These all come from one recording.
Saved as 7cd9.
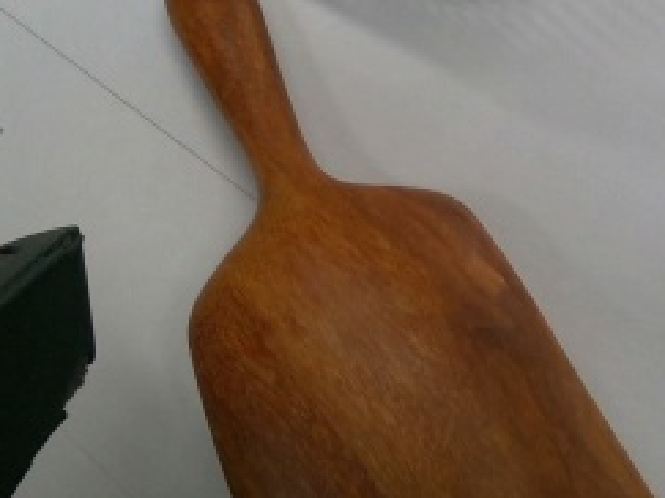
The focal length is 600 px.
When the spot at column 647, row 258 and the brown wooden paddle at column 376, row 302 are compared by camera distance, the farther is the spot at column 647, row 258.
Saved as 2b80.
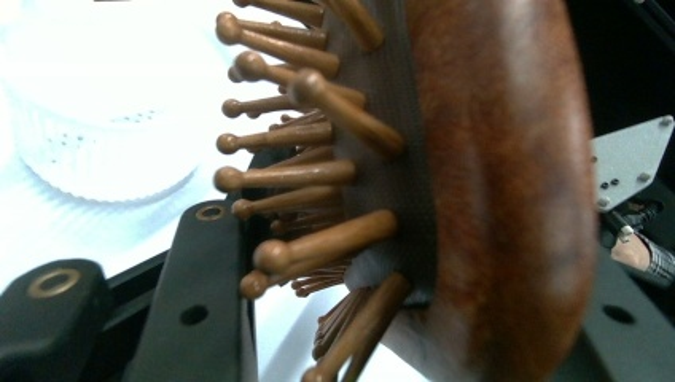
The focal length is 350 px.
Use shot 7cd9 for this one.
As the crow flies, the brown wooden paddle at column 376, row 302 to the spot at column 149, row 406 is 8.7 centimeters.
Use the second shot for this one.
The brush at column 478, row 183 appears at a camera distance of 5.1 centimeters.
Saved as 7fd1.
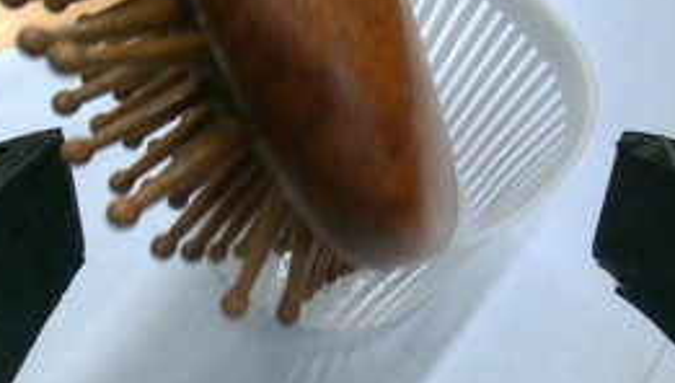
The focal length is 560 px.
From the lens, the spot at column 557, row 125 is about 20.6 centimeters away.
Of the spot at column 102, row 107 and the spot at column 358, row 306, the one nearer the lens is the spot at column 358, row 306.
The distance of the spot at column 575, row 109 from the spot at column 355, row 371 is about 12.4 centimeters.
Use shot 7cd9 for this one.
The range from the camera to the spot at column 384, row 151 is 19.3 centimeters.
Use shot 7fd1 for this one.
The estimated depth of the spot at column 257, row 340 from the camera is 21.2 centimeters.
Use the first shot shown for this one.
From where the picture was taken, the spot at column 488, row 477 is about 12.3 centimeters away.
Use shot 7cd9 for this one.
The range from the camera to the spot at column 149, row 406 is 18.3 centimeters.
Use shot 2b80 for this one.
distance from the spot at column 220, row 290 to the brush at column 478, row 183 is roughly 4.9 centimeters
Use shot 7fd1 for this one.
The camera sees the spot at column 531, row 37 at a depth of 22.5 centimeters.
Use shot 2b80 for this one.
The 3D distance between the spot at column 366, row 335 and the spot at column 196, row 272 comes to 3.6 centimeters.
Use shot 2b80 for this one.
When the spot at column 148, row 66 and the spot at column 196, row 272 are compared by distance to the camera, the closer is the spot at column 196, row 272.
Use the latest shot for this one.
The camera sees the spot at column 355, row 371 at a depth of 21.7 centimeters.
